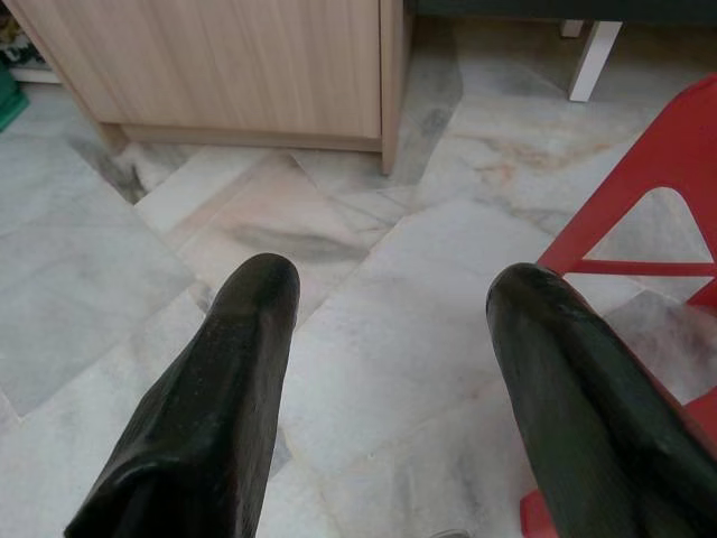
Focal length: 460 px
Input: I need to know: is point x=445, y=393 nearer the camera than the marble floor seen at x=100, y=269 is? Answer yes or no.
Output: yes
